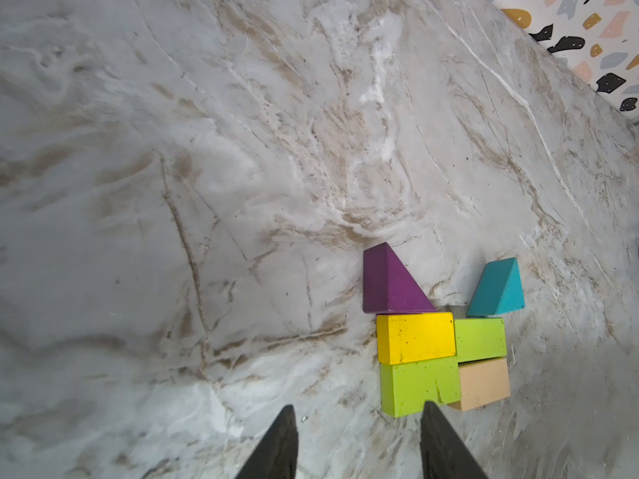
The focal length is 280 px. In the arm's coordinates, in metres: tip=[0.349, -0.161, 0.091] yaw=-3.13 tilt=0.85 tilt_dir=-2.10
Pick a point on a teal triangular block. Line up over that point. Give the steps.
Teal triangular block: at (500, 291)
Going straight down, the gripper lands at: (289, 382)
Error right in the picture ≈ 0.164 m
Error up in the picture ≈ 0.055 m
Picture right, in the arm's axes = (cos(yaw), sin(yaw)) = (cos(-3.13), sin(-3.13)) = (-1.000, -0.012)
Picture up, in the arm's axes = (-sin(yaw), cos(yaw)) = (0.012, -1.000)
Move = error right × picture right + error up × picture up = 0.164 × (-1.000, -0.012) + 0.055 × (0.012, -1.000) = (-0.163, -0.057) m
Goal = tip + move = (0.349, -0.161) + (-0.163, -0.057) = (0.186, -0.218) m
Distance to move = √((-0.163)² + (-0.057)²) = 0.173 m
Lined up before the move (within 0.02 m)? 0.173 ≥ 0.02, so no
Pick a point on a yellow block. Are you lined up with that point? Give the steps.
Yellow block: at (414, 338)
Going straight down, the gripper lands at: (289, 382)
Error right in the picture ≈ 0.080 m
Error up in the picture ≈ 0.022 m
Picture right, in the arm's axes = (cos(yaw), sin(yaw)) = (cos(-3.13), sin(-3.13)) = (-1.000, -0.012)
Picture up, in the arm's axes = (-sin(yaw), cos(yaw)) = (0.012, -1.000)
Move = error right × picture right + error up × picture up = 0.080 × (-1.000, -0.012) + 0.022 × (0.012, -1.000) = (-0.080, -0.023) m
Goal = tip + move = (0.349, -0.161) + (-0.080, -0.023) = (0.269, -0.184) m
Distance to move = √((-0.080)² + (-0.023)²) = 0.083 m
Lined up (within 0.02 m)? 0.083 ≥ 0.02, so no
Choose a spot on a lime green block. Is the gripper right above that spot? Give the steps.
Lime green block: at (414, 382)
Going straight down, the gripper lands at: (289, 382)
Error right in the picture ≈ 0.079 m
Error up in the picture ≈ -0.005 m
Picture right, in the arm's axes = (cos(yaw), sin(yaw)) = (cos(-3.13), sin(-3.13)) = (-1.000, -0.012)
Picture up, in the arm's axes = (-sin(yaw), cos(yaw)) = (0.012, -1.000)
Move = error right × picture right + error up × picture up = 0.079 × (-1.000, -0.012) + (-0.005) × (0.012, -1.000) = (-0.079, 0.004) m
Goal = tip + move = (0.349, -0.161) + (-0.079, 0.004) = (0.270, -0.157) m
Distance to move = √((-0.079)² + 0.004²) = 0.079 m
Lined up (within 0.02 m)? 0.079 ≥ 0.02, so no
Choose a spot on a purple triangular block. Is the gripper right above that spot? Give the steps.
Purple triangular block: at (392, 291)
Going straight down, the gripper lands at: (289, 382)
Error right in the picture ≈ 0.052 m
Error up in the picture ≈ 0.048 m
Picture right, in the arm's axes = (cos(yaw), sin(yaw)) = (cos(-3.13), sin(-3.13)) = (-1.000, -0.012)
Picture up, in the arm's axes = (-sin(yaw), cos(yaw)) = (0.012, -1.000)
Move = error right × picture right + error up × picture up = 0.052 × (-1.000, -0.012) + 0.048 × (0.012, -1.000) = (-0.051, -0.049) m
Goal = tip + move = (0.349, -0.161) + (-0.051, -0.049) = (0.298, -0.210) m
Distance to move = √((-0.051)² + (-0.049)²) = 0.071 m
Lined up (within 0.02 m)? 0.071 ≥ 0.02, so no
